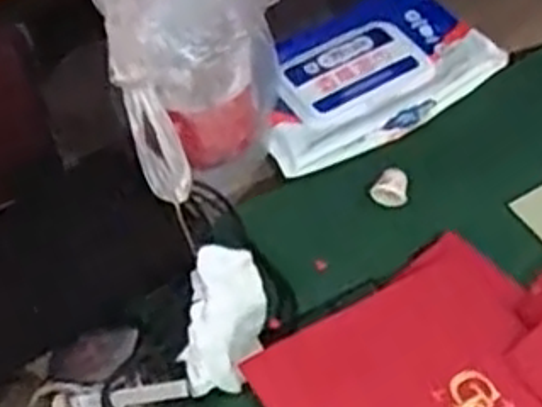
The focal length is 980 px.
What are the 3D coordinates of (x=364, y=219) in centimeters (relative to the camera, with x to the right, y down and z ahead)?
(5.3, 0.9, 57.2)

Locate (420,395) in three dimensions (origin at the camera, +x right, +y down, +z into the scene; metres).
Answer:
(0.070, 0.091, 0.482)

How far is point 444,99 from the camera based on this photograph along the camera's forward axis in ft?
1.995

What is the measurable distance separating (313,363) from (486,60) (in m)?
0.247

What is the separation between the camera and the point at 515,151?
0.590m

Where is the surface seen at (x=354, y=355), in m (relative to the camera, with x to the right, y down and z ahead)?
(0.040, 0.074, 0.490)

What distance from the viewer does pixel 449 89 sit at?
0.612m

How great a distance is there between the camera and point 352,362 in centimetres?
48.8

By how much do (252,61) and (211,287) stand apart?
0.118 metres

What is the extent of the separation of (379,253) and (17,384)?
21.0cm

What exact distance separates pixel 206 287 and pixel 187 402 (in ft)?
0.190

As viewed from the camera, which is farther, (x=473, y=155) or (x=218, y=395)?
(x=473, y=155)

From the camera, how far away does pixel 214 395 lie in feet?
1.645

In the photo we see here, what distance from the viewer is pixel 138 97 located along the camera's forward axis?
47.2cm

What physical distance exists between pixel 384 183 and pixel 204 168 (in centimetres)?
10.4

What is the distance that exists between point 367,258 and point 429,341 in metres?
0.077

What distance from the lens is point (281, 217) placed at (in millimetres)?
571

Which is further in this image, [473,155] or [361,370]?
[473,155]

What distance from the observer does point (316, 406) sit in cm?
47.4

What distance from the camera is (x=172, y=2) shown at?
47.0 cm
